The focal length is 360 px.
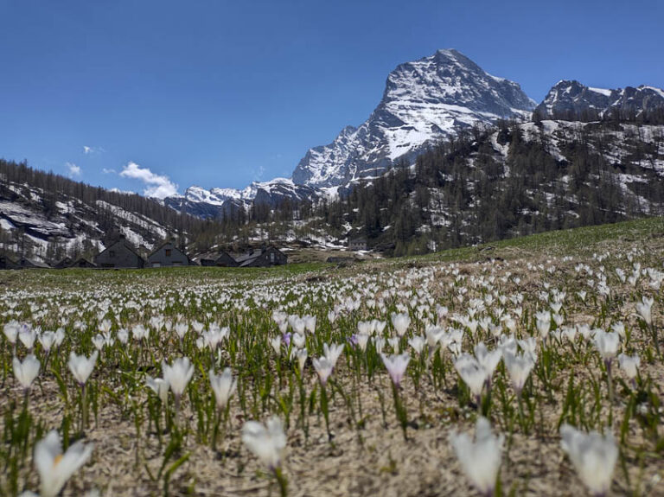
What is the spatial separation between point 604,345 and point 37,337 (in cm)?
554

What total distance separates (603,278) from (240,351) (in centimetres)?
660

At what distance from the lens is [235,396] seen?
287 centimetres

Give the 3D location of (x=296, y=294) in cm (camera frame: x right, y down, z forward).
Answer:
(-97, 124, 970)

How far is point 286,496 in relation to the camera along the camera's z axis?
4.53 ft

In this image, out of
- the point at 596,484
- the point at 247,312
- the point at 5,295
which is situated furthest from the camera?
the point at 5,295

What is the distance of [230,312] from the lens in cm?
656

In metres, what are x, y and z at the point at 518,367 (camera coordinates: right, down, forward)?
(0.96, 0.61, 1.84)

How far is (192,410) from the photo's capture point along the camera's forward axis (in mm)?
2525

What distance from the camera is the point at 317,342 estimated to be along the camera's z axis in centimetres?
386

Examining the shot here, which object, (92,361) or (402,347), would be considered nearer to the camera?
(92,361)

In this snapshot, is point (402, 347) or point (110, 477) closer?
point (110, 477)

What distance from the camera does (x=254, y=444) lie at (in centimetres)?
128

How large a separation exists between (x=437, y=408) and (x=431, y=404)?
0.33ft

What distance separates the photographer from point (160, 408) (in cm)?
250

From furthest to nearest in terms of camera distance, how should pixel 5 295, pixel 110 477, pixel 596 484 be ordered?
pixel 5 295 > pixel 110 477 > pixel 596 484

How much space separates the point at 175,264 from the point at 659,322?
81.0 m

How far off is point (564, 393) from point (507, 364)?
1.05 meters

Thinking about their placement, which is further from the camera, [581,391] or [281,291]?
[281,291]

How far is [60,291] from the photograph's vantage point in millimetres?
15922

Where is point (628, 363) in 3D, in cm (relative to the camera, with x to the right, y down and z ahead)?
(176, 68, 212)

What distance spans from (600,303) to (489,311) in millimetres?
1646

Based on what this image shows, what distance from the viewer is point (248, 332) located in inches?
180
